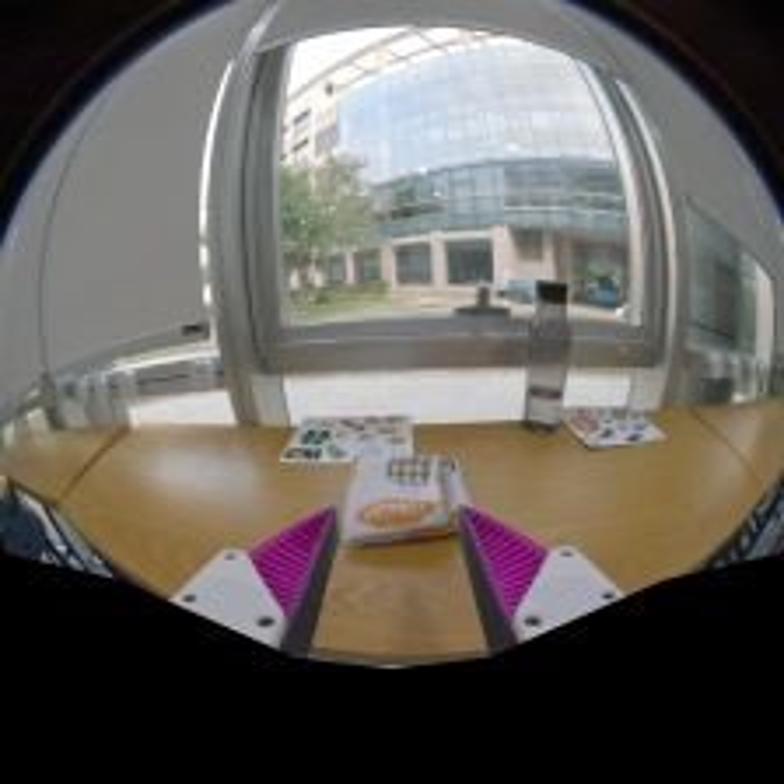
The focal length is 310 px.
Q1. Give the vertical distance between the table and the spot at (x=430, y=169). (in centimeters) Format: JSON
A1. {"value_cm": 47.6}

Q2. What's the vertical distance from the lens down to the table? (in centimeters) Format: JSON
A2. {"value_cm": 26.7}

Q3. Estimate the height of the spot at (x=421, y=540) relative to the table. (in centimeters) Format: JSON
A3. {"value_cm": 0.0}

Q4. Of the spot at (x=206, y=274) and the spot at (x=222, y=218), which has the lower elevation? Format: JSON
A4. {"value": "spot at (x=206, y=274)"}

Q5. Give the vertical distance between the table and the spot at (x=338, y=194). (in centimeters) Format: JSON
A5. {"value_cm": 43.8}

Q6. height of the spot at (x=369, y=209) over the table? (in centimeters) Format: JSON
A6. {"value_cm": 39.6}

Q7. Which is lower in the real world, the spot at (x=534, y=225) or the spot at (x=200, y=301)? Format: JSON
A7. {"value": "spot at (x=200, y=301)"}

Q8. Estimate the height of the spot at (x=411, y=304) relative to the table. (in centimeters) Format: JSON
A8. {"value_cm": 19.8}

